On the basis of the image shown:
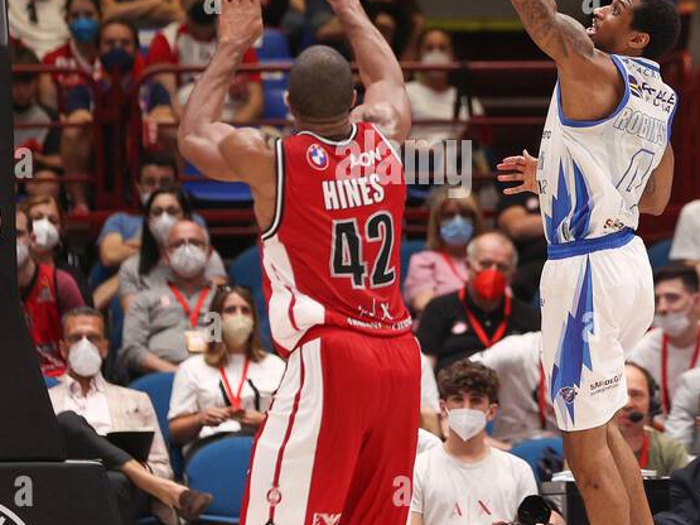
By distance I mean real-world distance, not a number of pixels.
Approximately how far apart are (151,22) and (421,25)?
155 centimetres

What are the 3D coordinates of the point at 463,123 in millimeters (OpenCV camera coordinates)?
(599, -735, 12370)

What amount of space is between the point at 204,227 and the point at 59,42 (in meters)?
2.25

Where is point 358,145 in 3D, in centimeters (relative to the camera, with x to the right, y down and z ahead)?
(3, -39, 794)

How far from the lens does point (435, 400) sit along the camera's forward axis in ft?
35.4

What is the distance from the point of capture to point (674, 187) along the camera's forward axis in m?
12.9

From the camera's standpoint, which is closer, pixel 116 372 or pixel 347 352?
pixel 347 352

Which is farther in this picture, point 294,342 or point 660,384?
point 660,384

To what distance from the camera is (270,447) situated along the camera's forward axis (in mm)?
7769

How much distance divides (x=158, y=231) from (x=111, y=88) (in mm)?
1137

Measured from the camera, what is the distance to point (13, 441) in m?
8.19

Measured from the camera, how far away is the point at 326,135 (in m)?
7.93

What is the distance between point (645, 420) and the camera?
10.2 metres

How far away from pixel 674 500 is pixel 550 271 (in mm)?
1605

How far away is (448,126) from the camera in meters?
12.9

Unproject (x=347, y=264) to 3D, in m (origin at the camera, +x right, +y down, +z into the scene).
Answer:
(-0.01, 0.01, 7.86)

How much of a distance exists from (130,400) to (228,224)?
250 centimetres

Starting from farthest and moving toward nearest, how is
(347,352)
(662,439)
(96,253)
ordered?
(96,253)
(662,439)
(347,352)

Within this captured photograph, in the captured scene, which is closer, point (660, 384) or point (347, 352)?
point (347, 352)

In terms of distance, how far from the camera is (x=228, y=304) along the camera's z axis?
35.5 feet

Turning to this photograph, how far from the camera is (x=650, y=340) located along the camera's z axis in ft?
36.9

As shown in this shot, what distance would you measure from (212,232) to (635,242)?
4.63 meters

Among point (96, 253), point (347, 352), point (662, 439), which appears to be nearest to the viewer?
point (347, 352)
